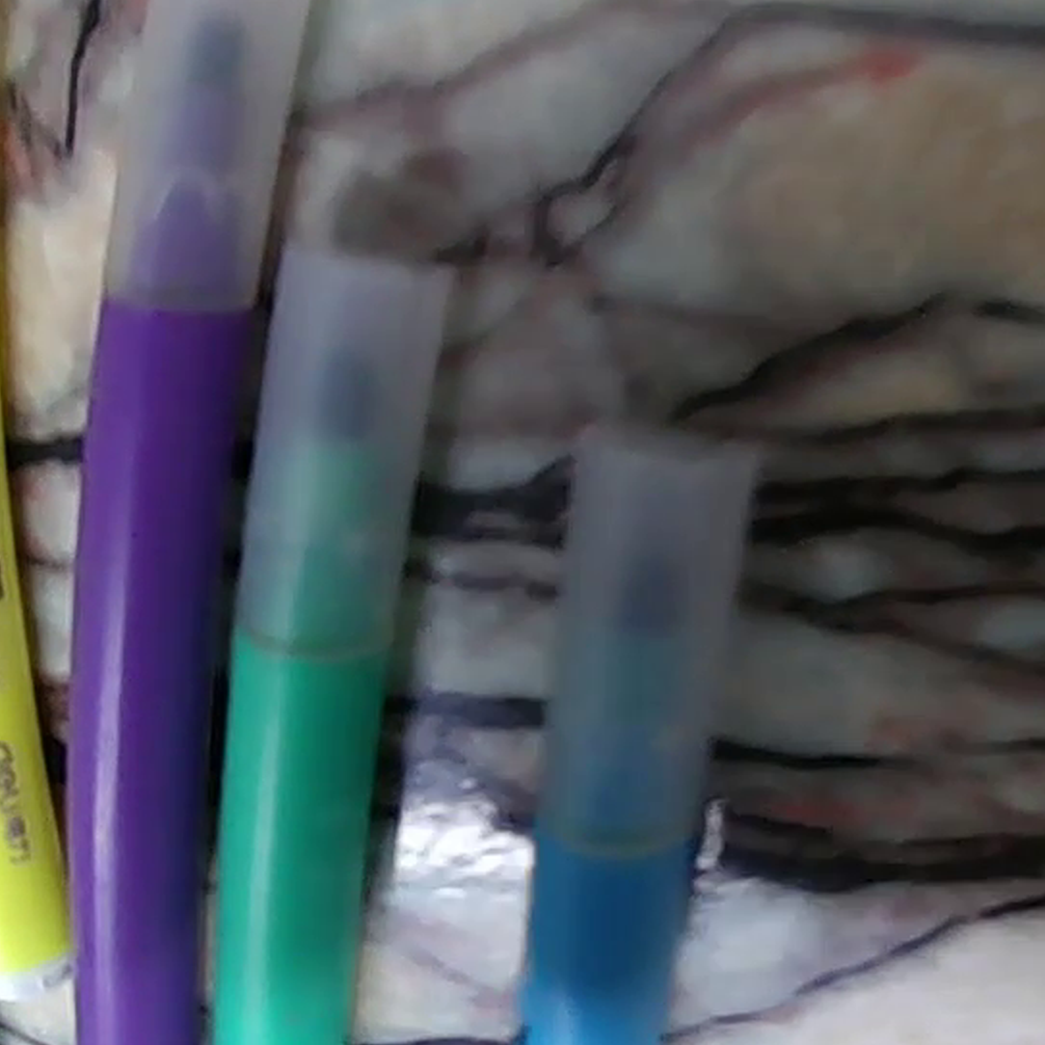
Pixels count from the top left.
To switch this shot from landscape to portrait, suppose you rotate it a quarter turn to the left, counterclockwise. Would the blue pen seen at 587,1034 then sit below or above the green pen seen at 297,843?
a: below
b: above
b
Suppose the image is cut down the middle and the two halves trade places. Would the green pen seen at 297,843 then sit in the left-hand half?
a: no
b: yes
a
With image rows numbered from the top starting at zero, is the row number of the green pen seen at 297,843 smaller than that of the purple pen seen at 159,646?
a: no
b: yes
a
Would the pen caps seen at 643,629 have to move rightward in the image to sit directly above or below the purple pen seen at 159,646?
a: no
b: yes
a
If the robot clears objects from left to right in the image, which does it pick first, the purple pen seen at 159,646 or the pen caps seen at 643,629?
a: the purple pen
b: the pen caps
a
